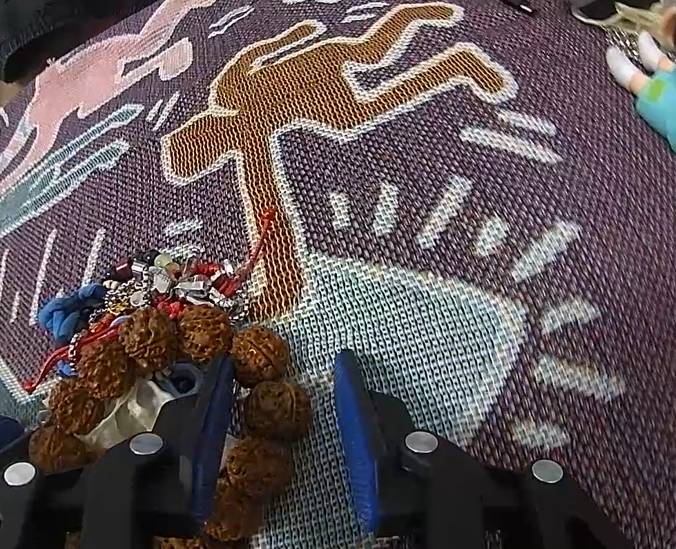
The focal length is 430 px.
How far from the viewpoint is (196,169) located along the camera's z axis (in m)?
0.195

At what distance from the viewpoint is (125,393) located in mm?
118

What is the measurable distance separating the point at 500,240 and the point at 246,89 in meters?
0.159

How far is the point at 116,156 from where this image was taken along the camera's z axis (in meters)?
0.221

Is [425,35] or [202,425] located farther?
[425,35]

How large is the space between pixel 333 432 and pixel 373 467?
0.049m

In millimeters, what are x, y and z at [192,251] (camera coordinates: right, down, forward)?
(-61, -9, 171)

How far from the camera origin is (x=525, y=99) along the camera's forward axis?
0.530 ft

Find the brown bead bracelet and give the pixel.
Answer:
[259, 361]

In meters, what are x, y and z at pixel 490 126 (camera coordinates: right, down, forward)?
(0.064, -0.060, 0.160)

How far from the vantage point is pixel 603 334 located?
0.369ft

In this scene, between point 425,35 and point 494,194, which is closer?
point 494,194

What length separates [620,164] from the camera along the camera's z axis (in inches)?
5.35

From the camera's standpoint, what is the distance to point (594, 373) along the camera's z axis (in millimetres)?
108

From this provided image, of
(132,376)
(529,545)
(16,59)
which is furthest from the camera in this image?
(16,59)

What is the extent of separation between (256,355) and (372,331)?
0.037 m

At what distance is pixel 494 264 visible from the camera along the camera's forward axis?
0.133 meters

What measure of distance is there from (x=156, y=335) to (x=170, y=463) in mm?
54
